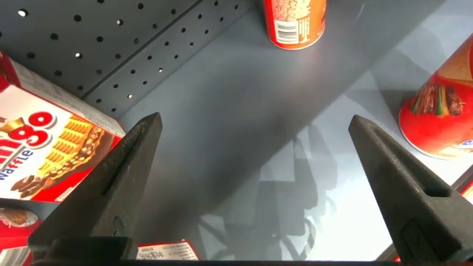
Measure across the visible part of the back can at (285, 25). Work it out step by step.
Actual span ≈ 6.4 cm
Edge pixels: (265, 25), (324, 25)
Apparent span = 324 - 265 = 59 px
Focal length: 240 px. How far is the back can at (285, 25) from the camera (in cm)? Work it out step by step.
Distance from the camera = focal length × actual span / apparent span = 240 × 6.4 / 59 = 26.0 cm
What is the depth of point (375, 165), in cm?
10.0
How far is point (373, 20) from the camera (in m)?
0.270
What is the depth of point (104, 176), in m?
0.083
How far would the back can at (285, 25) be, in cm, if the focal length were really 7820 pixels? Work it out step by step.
Distance from the camera = focal length × actual span / apparent span = 7820 × 6.4 / 59 = 848.3 cm
